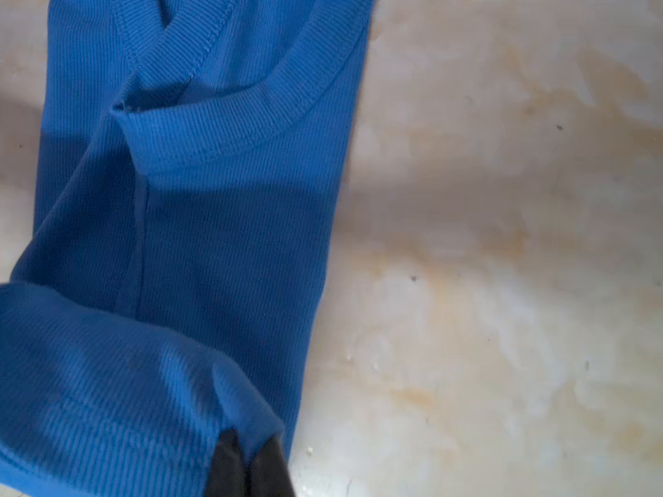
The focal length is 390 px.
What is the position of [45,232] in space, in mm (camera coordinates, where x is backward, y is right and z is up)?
(-168, -140, 7)

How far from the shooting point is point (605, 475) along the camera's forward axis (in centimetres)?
18.6

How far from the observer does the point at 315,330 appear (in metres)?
0.19

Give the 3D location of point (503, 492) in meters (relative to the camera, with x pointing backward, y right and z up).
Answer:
(-0.188, 0.068, -0.096)

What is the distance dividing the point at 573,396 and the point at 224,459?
15.9 centimetres

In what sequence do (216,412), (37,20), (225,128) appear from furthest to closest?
(37,20), (225,128), (216,412)

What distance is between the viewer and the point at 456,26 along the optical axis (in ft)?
0.61

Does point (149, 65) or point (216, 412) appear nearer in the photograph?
point (216, 412)

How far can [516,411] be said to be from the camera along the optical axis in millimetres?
187

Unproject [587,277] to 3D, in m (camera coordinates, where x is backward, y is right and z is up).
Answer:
(-0.186, 0.099, -0.011)

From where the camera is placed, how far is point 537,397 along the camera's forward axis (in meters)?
0.19

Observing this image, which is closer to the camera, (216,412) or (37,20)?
(216,412)

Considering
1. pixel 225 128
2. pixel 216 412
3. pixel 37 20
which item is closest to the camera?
pixel 216 412

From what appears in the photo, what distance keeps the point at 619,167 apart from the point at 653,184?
1.3cm

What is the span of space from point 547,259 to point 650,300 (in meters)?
0.04

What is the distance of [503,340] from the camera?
0.614ft

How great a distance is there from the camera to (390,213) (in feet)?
0.61

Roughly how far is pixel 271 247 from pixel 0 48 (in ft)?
0.65

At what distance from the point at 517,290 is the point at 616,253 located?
1.50 inches

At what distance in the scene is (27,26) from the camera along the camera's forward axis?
192 mm

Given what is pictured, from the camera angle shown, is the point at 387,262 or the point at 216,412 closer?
the point at 216,412

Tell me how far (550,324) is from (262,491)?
0.15 meters

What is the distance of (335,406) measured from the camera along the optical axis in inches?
7.45
